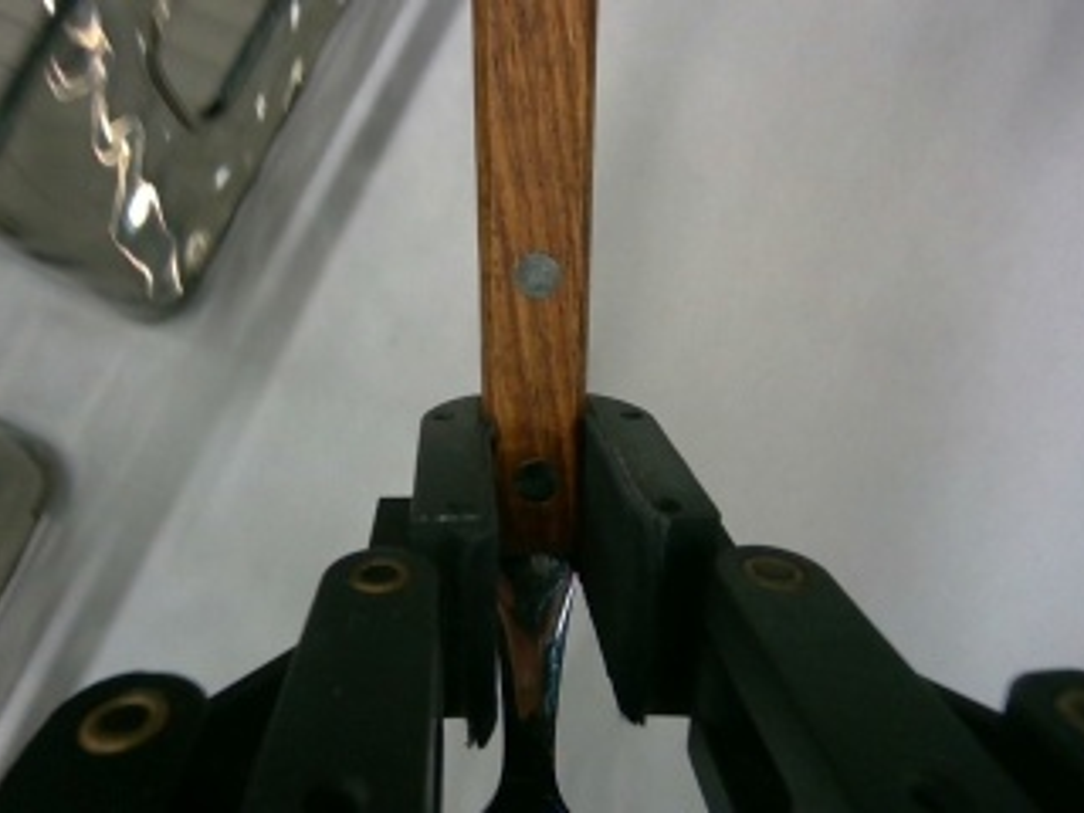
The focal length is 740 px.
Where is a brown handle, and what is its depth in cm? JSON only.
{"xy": [533, 387], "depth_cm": 8.5}
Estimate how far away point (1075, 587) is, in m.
0.16
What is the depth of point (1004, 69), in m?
0.18
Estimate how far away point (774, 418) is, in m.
0.16
